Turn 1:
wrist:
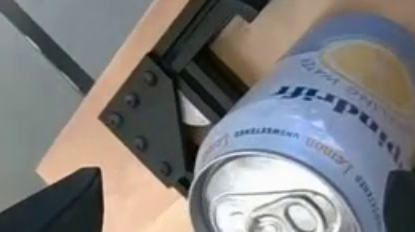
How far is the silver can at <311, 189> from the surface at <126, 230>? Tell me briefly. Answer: roughly 252 millimetres
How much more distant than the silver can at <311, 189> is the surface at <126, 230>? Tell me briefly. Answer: 227 millimetres more distance.
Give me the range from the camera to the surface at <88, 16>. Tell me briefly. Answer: Roughly 1393 millimetres.
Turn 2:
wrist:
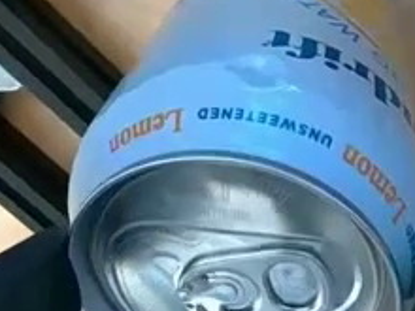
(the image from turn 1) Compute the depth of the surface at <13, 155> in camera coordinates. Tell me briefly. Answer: 1839 millimetres or so.
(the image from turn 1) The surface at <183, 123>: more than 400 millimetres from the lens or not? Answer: no
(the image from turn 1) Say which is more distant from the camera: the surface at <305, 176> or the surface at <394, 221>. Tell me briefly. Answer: My answer is the surface at <305, 176>.
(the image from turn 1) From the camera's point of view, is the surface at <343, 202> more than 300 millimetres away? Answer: no
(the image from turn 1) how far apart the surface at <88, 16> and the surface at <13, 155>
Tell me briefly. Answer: About 715 millimetres, straight-line.
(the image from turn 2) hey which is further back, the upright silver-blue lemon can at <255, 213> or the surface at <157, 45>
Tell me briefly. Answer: The surface at <157, 45> is more distant.
